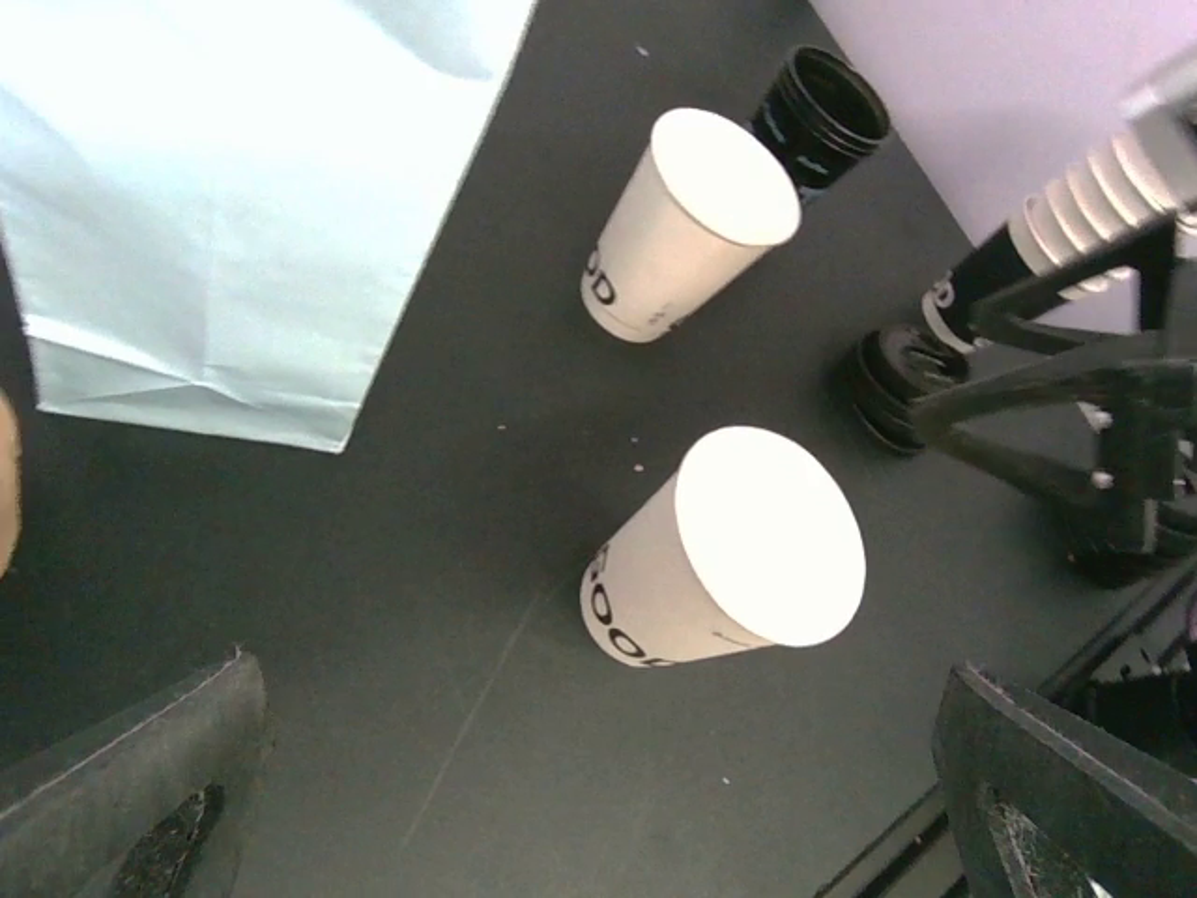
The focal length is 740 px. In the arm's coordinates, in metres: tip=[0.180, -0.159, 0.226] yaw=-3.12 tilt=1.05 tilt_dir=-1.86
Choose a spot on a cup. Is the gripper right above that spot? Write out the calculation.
Cup: at (741, 560)
Where the gripper would land: (319, 813)
Gap right in the picture ≈ 0.113 m
Gap up in the picture ≈ 0.082 m
Picture right, in the arm's axes = (cos(yaw), sin(yaw)) = (cos(-3.12), sin(-3.12)) = (-1.000, -0.022)
Picture up, in the arm's axes = (-sin(yaw), cos(yaw)) = (0.022, -1.000)
Move = gap right * picture right + gap up * picture up = 0.113 * (-1.000, -0.022) + 0.082 * (0.022, -1.000) = (-0.111, -0.084) m
Goal = tip + move = (0.180, -0.159) + (-0.111, -0.084) = (0.069, -0.243) m
Length of the move = sqrt((-0.111)^2 + (-0.084)^2) = 0.139 m
Lined up (within 0.02 m)? 0.139 >= 0.02, so no
